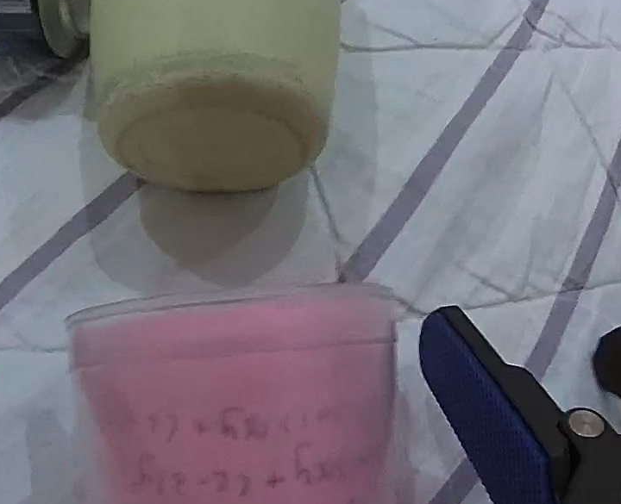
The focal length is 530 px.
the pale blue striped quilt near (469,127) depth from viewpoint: 6.7in
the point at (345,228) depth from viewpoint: 6.0in
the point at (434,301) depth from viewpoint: 5.7in
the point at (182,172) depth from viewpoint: 5.4in
